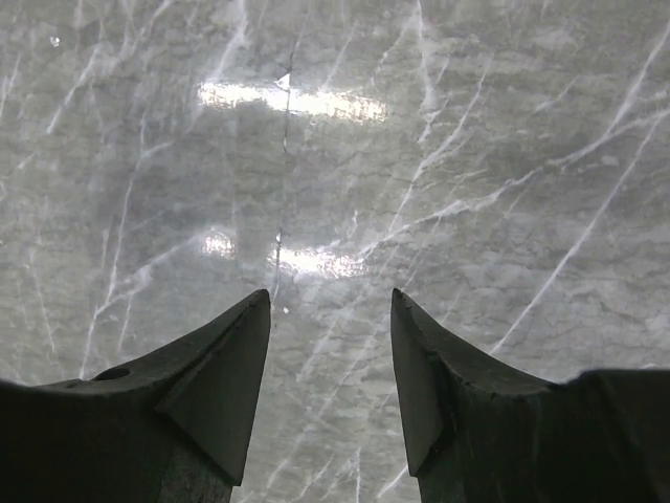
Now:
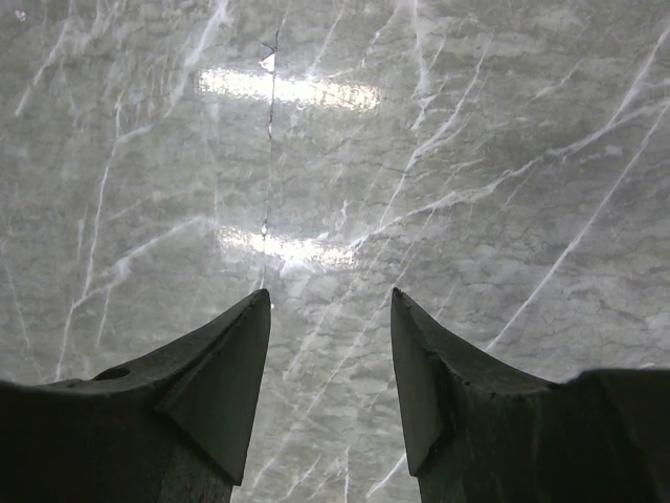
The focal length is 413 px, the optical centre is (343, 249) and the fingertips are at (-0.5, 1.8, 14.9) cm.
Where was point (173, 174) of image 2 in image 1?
[193, 186]
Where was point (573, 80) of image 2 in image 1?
[569, 95]
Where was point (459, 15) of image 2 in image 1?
[461, 36]
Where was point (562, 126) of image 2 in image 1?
[560, 138]
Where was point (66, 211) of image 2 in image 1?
[92, 221]
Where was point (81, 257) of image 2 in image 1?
[105, 265]
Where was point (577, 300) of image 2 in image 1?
[578, 303]
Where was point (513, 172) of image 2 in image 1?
[515, 181]
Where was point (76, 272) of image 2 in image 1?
[101, 280]
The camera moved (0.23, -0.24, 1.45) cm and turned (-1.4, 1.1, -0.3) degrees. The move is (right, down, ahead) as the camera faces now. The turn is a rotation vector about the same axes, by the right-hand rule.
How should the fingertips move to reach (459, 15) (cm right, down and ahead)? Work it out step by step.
Match in image 1: (461, 36)
Lens distortion: small
With the camera's turn undone = (461, 36) rotated by (1.4, -1.1, 0.3) degrees = (455, 25)
Parallax in y = 25 − 15 = 10 px
Pixels from centre = 25 − 249 = -224 px
Depth = (focal length × move down − pixels from centre × move ahead) ÷ parallax = (413 × (-0.24) − (-224) × 1.45) ÷ 10 = (-99.12 − (-324.8)) ÷ 10 = 225.68 ÷ 10 = 22.6 cm
Right of the camera ≈ 6.4 cm
Down from the camera ≈ -13.0 cm
Offset = (right, down, depth) − fingertips = (6.4, -13.0, 22.6) − (-0.5, 1.8, 14.9) = (6.9, -14.8, 7.7) cm
Between the fingers? no
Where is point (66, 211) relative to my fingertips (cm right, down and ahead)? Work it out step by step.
Match in image 1: (92, 221)
Lens distortion: small
With the camera's turn undone = (92, 221) rotated by (1.4, -1.1, 0.3) degrees = (81, 209)
Parallax in x = 81 − 66 = 15 px
Pixels from centre = 81 − 343 = -262 px
Depth = (focal length × move right − pixels from centre × move ahead) ÷ parallax = (413 × 0.23 − (-262) × 1.45) ÷ 15 = (94.99 − (-379.9)) ÷ 15 = 474.89 ÷ 15 = 31.7 cm
Right of the camera ≈ -21.6 cm
Down from the camera ≈ -3.0 cm
Offset = (right, down, depth) − fingertips = (-21.6, -3.0, 31.7) − (-0.5, 1.8, 14.9) = (-21.1, -4.8, 16.8) cm
Between the fingers? no
